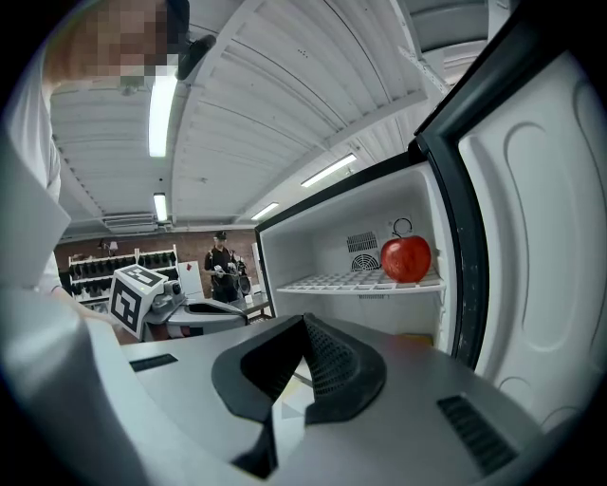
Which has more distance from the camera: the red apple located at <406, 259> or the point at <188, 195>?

point at <188, 195>

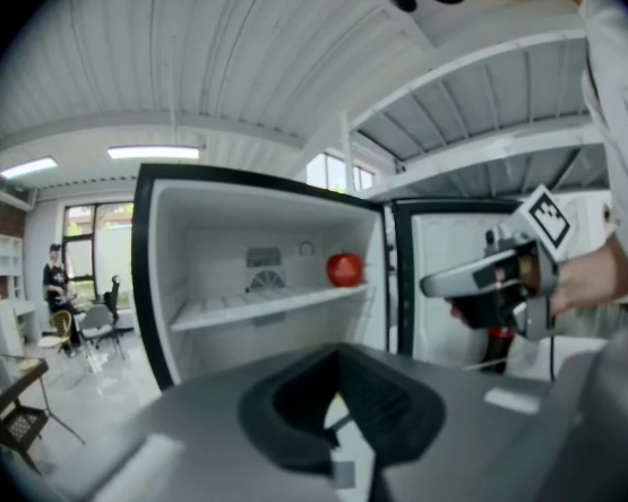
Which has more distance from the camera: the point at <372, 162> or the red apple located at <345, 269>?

point at <372, 162>

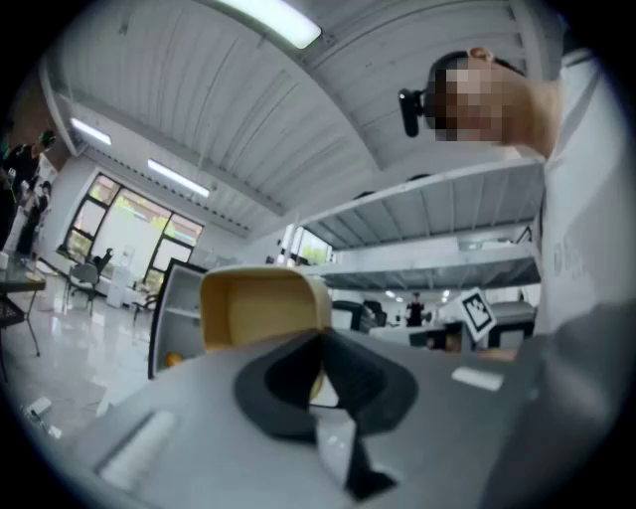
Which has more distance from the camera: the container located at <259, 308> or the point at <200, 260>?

point at <200, 260>

